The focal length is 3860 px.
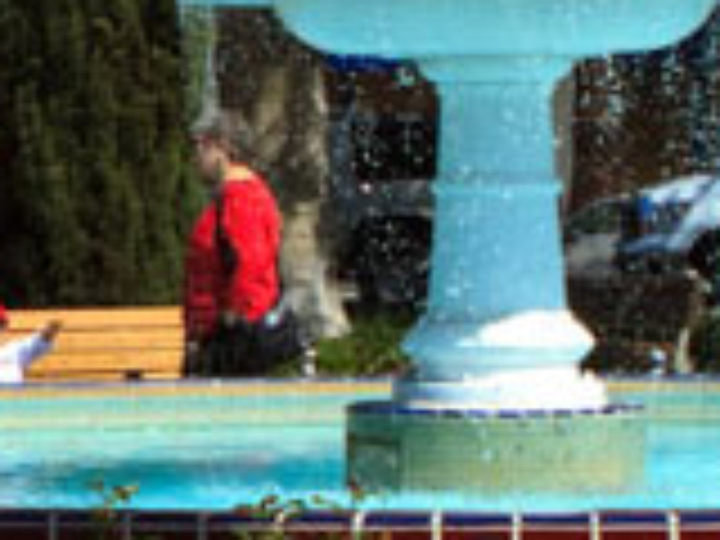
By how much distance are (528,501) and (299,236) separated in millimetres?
15920

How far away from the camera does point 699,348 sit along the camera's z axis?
24253 millimetres

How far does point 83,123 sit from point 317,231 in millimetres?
3699

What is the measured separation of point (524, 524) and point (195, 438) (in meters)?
6.69

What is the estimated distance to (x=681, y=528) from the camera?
7.84m

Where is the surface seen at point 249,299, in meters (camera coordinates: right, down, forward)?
(-0.43, 0.11, 15.17)

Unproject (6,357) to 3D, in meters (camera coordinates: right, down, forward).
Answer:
(-1.45, 0.36, 15.93)

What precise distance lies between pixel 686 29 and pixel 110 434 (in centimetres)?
369

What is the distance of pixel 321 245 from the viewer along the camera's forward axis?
2685 cm

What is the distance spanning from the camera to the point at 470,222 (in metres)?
11.2

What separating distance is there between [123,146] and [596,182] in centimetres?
1767

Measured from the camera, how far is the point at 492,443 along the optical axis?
10897 mm

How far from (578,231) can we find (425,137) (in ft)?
12.3

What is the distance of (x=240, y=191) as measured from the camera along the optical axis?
48.3 ft

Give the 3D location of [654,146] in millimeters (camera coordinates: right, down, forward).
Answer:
(3007, -1278, 40464)

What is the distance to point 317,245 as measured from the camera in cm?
2670

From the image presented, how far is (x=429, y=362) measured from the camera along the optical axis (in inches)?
436

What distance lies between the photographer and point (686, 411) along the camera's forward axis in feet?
49.4
